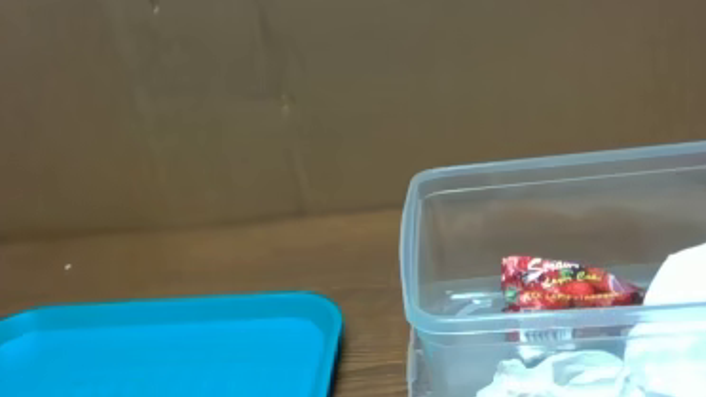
How far is the spot at pixel (270, 57) from me, looking through this camera?
[a] 0.328 metres
[b] 0.099 metres
[c] 0.595 metres
[d] 0.180 metres
[c] 0.595 metres
Nearer to camera: the spot at pixel (126, 354), or the spot at pixel (467, 158)?
[a] the spot at pixel (126, 354)
[b] the spot at pixel (467, 158)
[a] the spot at pixel (126, 354)
What's the z-distance of the spot at pixel (365, 187) from the camera?
[a] 2.751 metres
[b] 1.034 metres
[c] 0.634 metres
[d] 1.687 metres
[c] 0.634 metres
how far away is the spot at pixel (483, 82) from the camera in this shot
[a] 0.577 metres
[b] 0.965 metres
[a] 0.577 metres
What's the camera's distance to the spot at pixel (211, 128)?
[a] 1.248 metres
[b] 0.631 metres
[c] 0.888 metres
[b] 0.631 metres
Please report the distance between the lens and the spot at pixel (646, 82).
[a] 0.373 metres
[b] 0.249 metres
[c] 0.557 metres
[c] 0.557 metres
How long would a straight line from the spot at pixel (270, 57) to the spot at pixel (365, 187) be?
[a] 0.255 metres
[b] 0.096 metres
[c] 0.157 metres
[d] 0.059 metres
[c] 0.157 metres
If you stretched a string from the spot at pixel (211, 128) straight to the spot at pixel (483, 82), how long would it be?
[a] 0.168 metres
[b] 0.272 metres
[c] 0.103 metres
[b] 0.272 metres
